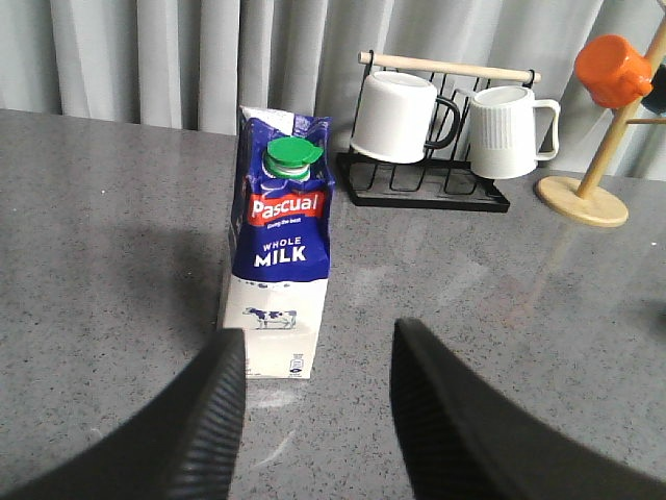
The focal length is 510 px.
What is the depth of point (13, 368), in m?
0.38
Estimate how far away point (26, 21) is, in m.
0.69
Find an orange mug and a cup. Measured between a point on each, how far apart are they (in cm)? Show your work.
Orange mug: pixel (616, 75), depth ≈ 62.1 cm
Cup: pixel (396, 104), depth ≈ 58.0 cm
Offset in the image plane ≈ 27.3 cm
Depth offset = 62.1 - 58.0 = 4.1 cm
Distance = √(offset in the image plane² + depth offset²) = √(27.3² + 4.1²) = 27.6 cm
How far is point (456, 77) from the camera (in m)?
0.67
